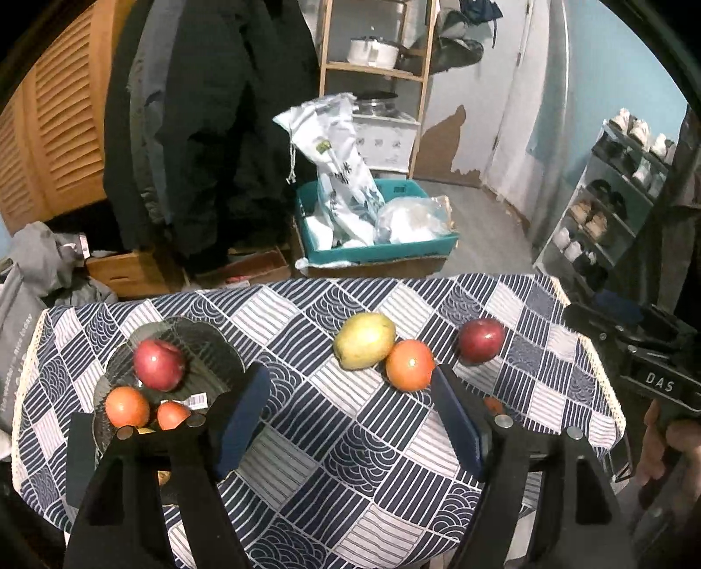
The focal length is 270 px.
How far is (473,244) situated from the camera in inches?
49.29

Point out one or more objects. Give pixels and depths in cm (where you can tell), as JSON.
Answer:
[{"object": "shoe rack", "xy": [614, 210]}, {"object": "large orange", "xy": [410, 366], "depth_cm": 30.4}, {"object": "yellow-green mango", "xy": [365, 340], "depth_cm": 30.6}, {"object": "red apple", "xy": [159, 366], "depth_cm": 25.1}, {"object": "dark glass plate", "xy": [206, 346]}]

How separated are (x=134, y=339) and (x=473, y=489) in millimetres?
510

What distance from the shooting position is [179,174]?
397 mm

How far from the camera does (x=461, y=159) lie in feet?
5.14

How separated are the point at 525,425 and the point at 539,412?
4.0 cm

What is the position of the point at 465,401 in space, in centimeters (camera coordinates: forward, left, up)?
(8.5, -4.2, -3.8)

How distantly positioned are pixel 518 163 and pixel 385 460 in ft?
6.22

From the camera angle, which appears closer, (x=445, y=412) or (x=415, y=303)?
(x=445, y=412)

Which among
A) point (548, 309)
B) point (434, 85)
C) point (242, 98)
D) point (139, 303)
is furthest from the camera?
point (434, 85)

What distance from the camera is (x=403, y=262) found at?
60.1 cm

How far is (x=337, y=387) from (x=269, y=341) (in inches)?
4.23

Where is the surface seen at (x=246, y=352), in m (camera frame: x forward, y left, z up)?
(0.330, 0.134, -0.076)

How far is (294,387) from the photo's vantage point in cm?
30.0

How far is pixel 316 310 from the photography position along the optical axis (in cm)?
38.5

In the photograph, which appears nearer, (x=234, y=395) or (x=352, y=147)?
(x=234, y=395)

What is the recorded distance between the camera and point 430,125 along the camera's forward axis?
136.5cm

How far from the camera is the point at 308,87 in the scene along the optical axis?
0.52 m
